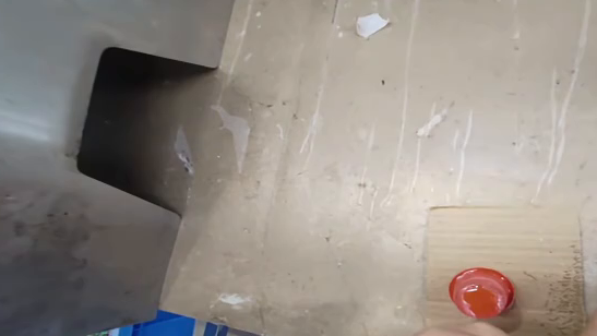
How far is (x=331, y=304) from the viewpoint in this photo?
223 millimetres

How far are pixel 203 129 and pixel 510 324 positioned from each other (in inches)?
11.76

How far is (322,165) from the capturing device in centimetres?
25.9

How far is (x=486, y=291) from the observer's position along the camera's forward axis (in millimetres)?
143

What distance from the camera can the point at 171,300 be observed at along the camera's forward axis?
302 mm

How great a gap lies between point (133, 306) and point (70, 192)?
0.129 m

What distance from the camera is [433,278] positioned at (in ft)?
0.614

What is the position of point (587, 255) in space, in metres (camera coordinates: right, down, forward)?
(0.159, 0.060, 0.150)

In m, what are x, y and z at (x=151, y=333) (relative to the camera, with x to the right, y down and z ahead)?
(-0.215, 0.320, 0.513)

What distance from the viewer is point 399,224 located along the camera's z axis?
8.47 inches

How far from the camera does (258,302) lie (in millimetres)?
254

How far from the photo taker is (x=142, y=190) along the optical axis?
350 millimetres

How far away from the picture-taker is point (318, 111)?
272 mm

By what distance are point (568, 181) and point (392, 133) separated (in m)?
0.118

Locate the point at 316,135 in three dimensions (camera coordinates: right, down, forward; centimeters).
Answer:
(1.5, -3.0, 26.8)
